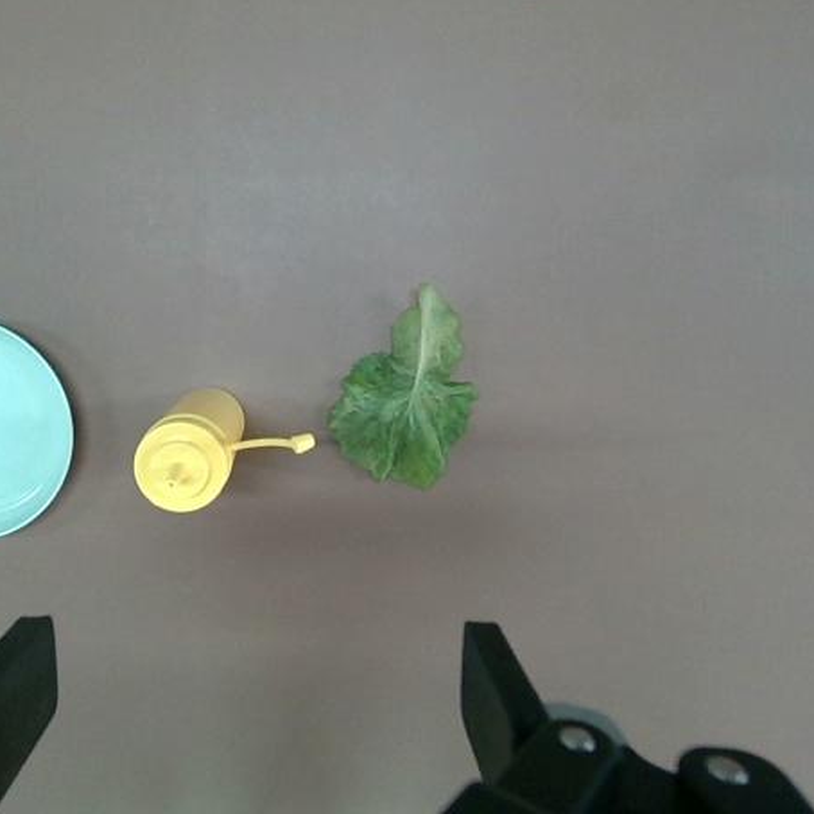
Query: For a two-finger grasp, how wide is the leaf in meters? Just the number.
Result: 0.108
